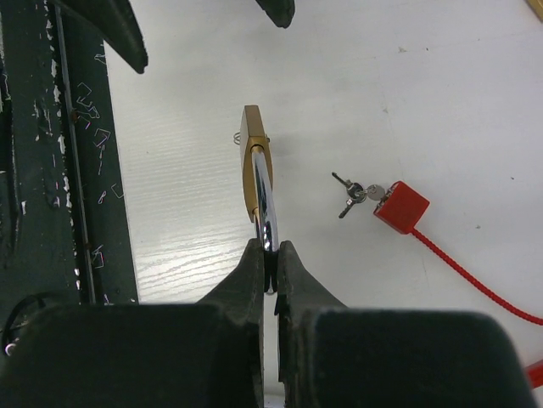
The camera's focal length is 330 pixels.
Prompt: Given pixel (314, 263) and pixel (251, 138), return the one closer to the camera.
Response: pixel (251, 138)

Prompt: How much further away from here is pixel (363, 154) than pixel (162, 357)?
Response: around 10.2 inches

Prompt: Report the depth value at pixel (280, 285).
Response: around 3.7 inches

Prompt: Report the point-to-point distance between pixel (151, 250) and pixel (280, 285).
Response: around 8.2 inches

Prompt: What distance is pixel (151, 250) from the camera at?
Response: around 10.8 inches

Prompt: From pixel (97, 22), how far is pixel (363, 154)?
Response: around 8.6 inches

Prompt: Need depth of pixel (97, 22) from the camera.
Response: around 5.2 inches

